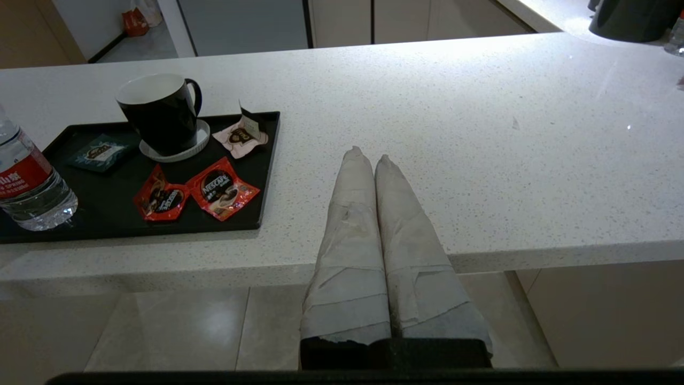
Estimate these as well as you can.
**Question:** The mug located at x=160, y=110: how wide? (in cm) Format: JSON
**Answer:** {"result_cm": 10.7}

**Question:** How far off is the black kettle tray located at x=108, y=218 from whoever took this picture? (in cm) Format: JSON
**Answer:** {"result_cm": 40.1}

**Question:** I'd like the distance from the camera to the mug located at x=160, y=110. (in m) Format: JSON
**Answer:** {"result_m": 0.436}

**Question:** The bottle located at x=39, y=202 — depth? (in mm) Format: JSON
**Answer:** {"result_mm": 377}

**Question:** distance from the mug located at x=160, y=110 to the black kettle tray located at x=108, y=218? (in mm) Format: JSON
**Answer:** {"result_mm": 146}

